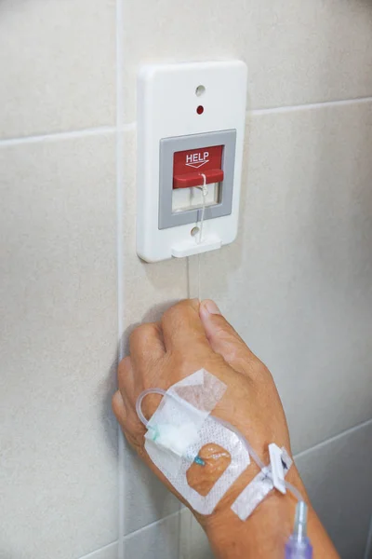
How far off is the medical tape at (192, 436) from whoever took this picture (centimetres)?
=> 59.9
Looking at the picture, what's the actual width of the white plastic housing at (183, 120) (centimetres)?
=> 6.0
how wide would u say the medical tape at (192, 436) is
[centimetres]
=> 5.2
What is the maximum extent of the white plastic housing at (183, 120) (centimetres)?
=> 11.3
